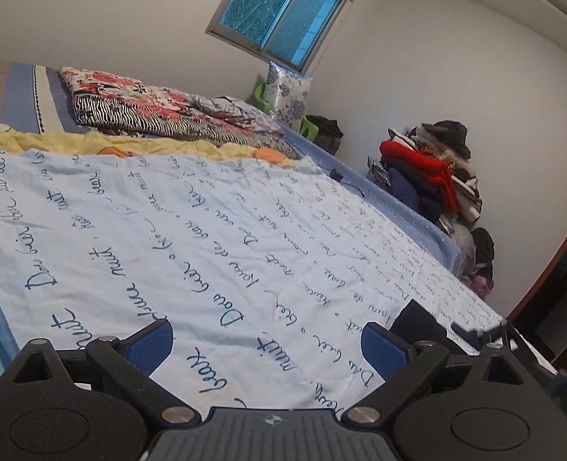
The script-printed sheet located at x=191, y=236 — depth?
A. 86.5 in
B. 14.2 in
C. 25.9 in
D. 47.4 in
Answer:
B. 14.2 in
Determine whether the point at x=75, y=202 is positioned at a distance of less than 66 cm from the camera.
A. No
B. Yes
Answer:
B. Yes
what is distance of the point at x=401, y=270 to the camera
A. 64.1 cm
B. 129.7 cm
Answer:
A. 64.1 cm
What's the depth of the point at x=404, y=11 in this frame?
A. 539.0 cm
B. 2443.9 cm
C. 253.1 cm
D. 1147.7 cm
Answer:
C. 253.1 cm
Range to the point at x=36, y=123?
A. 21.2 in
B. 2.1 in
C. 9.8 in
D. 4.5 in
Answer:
A. 21.2 in
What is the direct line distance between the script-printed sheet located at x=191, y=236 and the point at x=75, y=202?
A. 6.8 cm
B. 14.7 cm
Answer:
B. 14.7 cm
